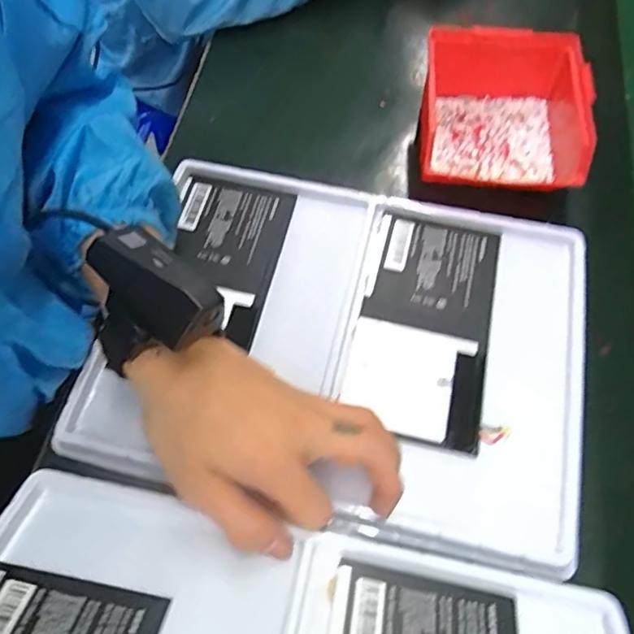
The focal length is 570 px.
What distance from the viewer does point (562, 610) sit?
0.28 m

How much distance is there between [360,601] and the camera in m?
0.28

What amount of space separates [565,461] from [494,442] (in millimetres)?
43

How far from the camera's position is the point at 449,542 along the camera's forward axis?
1.072ft

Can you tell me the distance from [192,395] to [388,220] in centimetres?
21.6

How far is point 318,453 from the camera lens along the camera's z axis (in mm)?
297

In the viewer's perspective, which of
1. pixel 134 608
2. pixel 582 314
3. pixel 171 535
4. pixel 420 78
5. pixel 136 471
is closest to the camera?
pixel 134 608

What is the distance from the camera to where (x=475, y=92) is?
0.50 metres

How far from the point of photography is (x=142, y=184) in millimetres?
345

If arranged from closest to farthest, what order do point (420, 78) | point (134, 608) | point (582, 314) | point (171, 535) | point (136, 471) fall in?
point (134, 608) < point (171, 535) < point (136, 471) < point (582, 314) < point (420, 78)

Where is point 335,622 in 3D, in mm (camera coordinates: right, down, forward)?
(9, 148, 275)

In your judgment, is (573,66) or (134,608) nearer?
(134,608)

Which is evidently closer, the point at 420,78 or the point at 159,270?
the point at 159,270

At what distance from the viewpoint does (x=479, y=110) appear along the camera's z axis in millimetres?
497

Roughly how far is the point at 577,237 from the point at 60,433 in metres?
0.38

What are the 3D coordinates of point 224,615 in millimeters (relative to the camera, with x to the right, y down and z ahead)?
(-45, 146, 276)

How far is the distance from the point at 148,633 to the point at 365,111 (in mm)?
571

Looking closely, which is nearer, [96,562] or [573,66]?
[96,562]

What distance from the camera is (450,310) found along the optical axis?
1.321ft

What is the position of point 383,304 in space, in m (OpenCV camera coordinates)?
(0.048, -0.009, 0.408)

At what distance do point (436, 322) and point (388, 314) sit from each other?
3.4cm

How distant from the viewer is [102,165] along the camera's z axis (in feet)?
1.10

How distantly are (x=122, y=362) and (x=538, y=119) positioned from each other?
1.294ft
